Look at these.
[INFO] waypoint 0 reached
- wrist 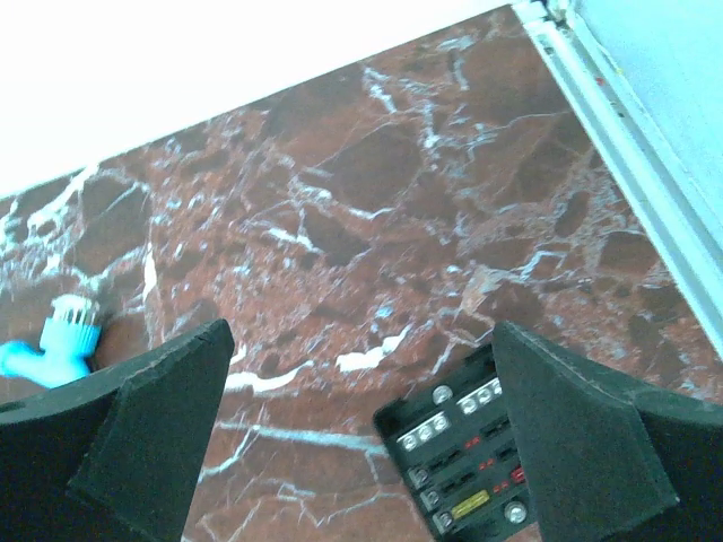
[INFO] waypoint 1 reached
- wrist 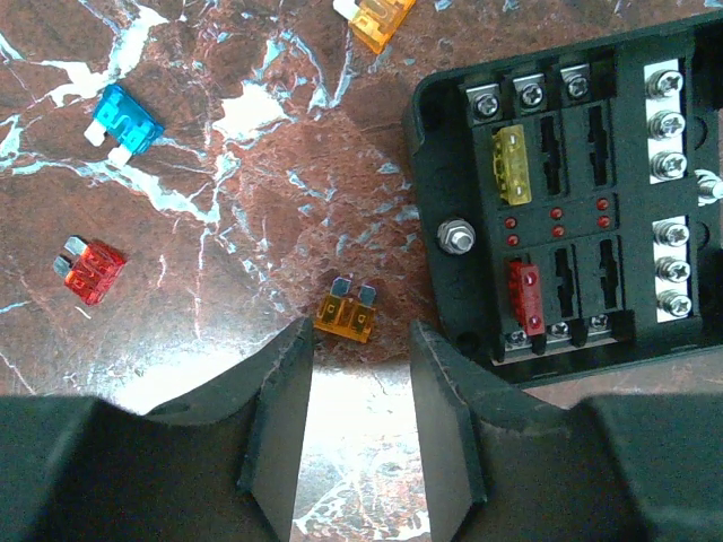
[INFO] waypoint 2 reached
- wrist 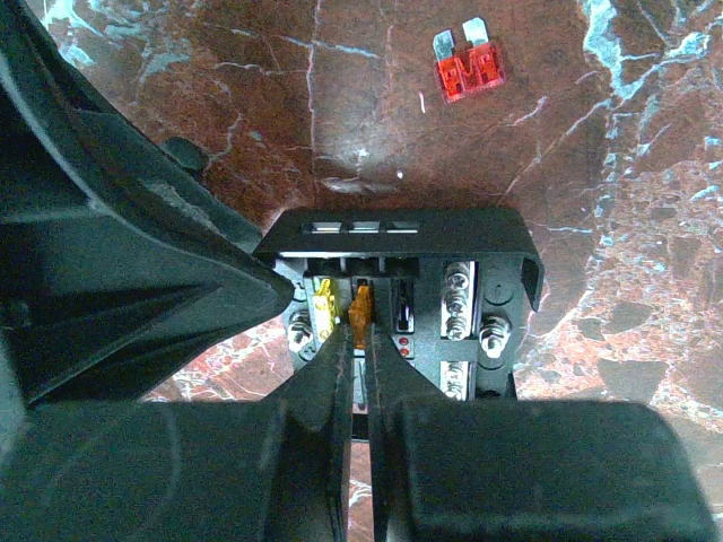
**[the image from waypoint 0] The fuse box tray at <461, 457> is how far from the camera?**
0.237 metres

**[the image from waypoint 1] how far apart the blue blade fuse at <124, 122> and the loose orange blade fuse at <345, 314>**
0.090 metres

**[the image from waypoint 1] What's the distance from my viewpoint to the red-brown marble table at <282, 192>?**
0.141 metres

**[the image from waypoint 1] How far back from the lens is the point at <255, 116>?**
0.135 metres

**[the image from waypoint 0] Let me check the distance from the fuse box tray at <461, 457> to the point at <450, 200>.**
0.180 metres

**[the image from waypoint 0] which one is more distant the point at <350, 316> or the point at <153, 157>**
the point at <153, 157>

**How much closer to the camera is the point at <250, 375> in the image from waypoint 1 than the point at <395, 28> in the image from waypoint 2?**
0.031 metres

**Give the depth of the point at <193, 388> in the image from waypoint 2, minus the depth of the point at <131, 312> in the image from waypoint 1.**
0.070 metres

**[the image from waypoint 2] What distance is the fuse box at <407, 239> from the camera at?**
0.132 metres

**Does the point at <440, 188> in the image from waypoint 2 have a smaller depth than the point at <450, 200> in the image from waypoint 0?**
yes

